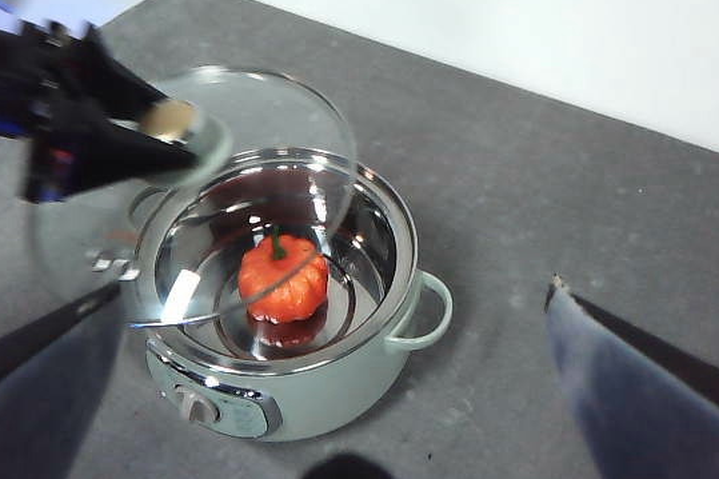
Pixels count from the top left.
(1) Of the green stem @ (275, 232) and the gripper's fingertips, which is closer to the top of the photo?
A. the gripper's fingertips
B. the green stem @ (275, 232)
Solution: B
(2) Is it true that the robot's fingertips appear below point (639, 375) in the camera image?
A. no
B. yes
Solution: A
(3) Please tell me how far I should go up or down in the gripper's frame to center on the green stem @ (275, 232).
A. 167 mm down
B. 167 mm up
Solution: A
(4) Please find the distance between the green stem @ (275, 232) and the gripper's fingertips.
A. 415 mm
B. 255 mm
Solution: A
